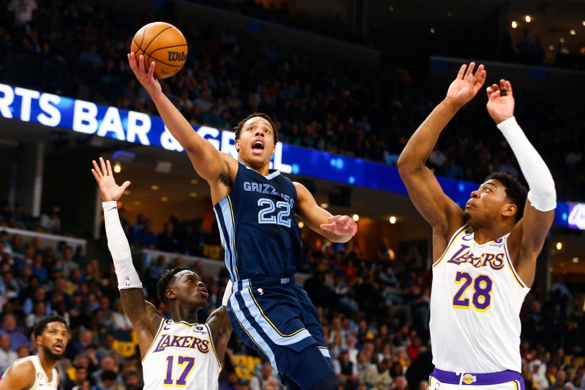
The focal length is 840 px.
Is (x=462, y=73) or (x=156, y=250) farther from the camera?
(x=156, y=250)

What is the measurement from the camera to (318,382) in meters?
4.59

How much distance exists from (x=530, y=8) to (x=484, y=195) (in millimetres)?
27044

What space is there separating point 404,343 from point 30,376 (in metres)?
11.8

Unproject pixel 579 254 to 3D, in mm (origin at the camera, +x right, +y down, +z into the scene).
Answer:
(10158, 2101, 29547)

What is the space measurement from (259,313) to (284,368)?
344 millimetres

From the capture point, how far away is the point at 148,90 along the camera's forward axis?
4785mm

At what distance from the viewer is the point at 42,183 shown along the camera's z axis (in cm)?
1991

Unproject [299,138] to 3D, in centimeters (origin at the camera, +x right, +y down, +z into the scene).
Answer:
(17, -135, 1978)

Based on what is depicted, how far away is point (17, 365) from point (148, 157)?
42.6 ft

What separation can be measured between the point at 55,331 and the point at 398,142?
17.1m

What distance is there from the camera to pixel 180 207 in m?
27.2

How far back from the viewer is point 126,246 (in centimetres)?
576

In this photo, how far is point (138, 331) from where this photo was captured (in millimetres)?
5820

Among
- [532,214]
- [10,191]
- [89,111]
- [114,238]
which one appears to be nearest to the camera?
[532,214]

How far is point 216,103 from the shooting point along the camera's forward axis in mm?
19266

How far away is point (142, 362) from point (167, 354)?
238 mm

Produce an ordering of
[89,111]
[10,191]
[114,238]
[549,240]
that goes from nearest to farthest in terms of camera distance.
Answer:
[114,238] → [89,111] → [10,191] → [549,240]

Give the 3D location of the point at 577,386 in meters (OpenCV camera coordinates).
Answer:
(6.21, 4.17, 18.17)

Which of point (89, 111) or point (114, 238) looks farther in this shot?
point (89, 111)

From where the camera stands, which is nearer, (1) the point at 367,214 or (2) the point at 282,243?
(2) the point at 282,243

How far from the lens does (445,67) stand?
2875cm

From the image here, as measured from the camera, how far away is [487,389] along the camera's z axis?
453cm
